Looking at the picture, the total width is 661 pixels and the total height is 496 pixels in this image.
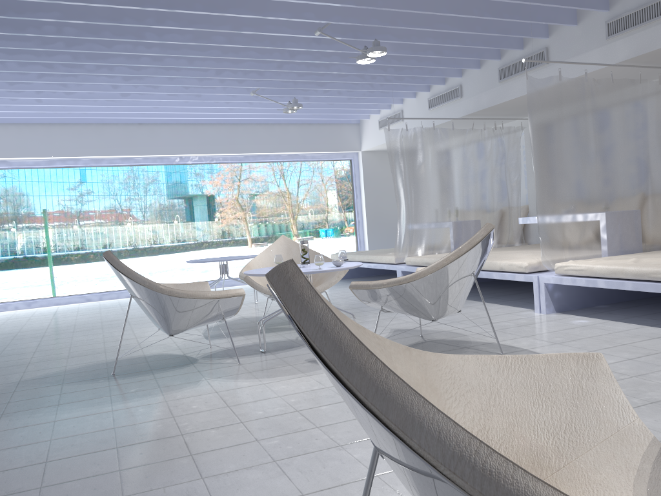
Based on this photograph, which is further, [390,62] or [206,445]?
[390,62]

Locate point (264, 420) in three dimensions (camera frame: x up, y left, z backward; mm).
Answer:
(-735, 279, -2435)

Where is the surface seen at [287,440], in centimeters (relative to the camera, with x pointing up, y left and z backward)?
(-73, 16, -219)

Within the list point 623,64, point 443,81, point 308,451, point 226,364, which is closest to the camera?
point 308,451

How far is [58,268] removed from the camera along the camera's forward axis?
9.32 metres

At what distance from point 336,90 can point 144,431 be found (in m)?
5.71

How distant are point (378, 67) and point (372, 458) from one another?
6.01m

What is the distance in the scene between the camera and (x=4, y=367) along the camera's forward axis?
3.94 meters

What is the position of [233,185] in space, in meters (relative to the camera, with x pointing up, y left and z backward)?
(1.13, 1.77, -10.42)

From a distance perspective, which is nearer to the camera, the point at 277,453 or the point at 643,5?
the point at 277,453

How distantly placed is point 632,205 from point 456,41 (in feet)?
7.27

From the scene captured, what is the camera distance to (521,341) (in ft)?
11.7

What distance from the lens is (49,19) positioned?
4.17m

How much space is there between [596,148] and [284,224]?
6821 millimetres

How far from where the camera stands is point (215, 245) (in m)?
10.3

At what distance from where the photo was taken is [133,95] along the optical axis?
22.0 ft

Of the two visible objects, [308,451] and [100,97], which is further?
[100,97]

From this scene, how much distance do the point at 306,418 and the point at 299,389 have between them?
46 centimetres

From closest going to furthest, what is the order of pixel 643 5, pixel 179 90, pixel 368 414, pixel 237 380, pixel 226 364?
1. pixel 368 414
2. pixel 237 380
3. pixel 226 364
4. pixel 643 5
5. pixel 179 90

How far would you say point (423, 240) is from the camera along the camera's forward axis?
6627 millimetres

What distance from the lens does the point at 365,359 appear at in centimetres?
68

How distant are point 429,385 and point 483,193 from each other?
19.8 ft

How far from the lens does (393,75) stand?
685cm
